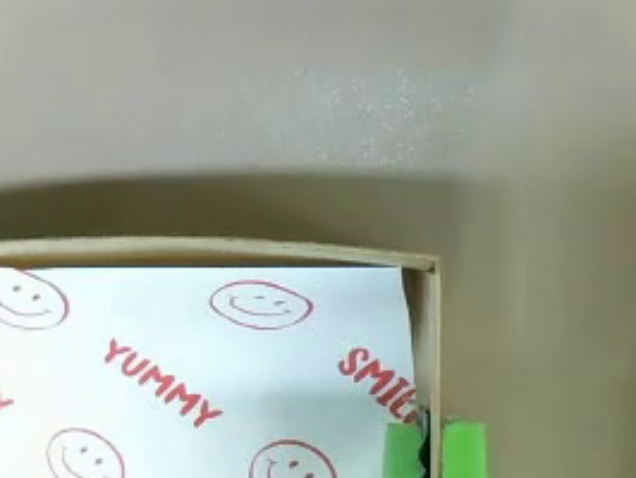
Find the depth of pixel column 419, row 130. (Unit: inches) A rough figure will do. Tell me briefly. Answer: It's 6 inches away.
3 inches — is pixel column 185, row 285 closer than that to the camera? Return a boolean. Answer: False
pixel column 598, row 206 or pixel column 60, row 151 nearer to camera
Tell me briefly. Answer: I'd say pixel column 598, row 206.
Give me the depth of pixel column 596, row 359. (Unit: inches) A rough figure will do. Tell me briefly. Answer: Looks like 6 inches.
